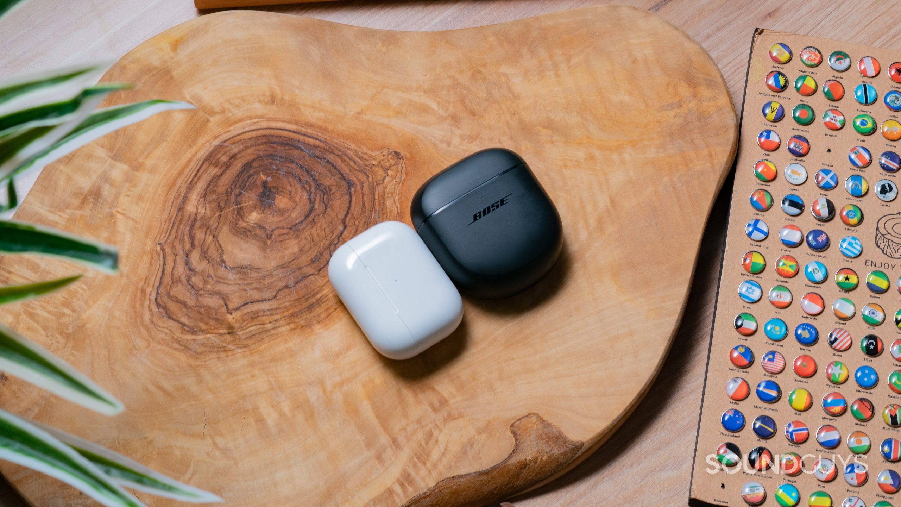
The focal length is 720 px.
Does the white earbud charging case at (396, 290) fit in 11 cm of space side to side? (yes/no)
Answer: yes
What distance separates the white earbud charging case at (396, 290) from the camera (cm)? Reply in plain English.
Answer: It's roughly 32.4 cm from the lens.
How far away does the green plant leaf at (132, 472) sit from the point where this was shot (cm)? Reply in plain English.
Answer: I'd estimate 23.3 cm.
